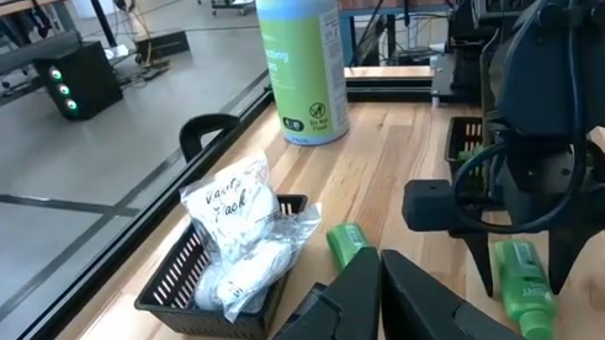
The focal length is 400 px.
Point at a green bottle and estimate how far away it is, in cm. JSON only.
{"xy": [527, 298], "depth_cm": 31.4}
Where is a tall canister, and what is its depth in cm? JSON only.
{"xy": [297, 3], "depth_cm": 50.0}
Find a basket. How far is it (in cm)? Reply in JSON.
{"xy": [166, 297], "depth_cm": 35.8}
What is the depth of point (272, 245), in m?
0.330
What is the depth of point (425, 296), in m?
0.075
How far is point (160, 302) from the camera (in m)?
0.349
